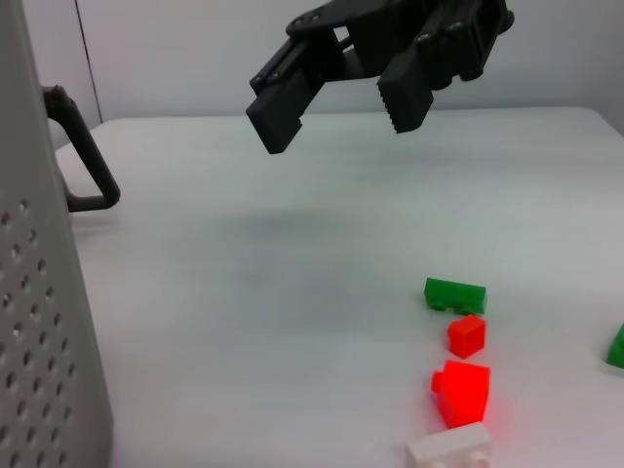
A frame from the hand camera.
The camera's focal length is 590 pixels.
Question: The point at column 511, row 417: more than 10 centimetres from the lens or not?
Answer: Yes.

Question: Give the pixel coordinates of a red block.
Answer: column 463, row 392

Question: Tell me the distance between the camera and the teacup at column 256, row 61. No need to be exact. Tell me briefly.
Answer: This photo doesn't show any teacup.

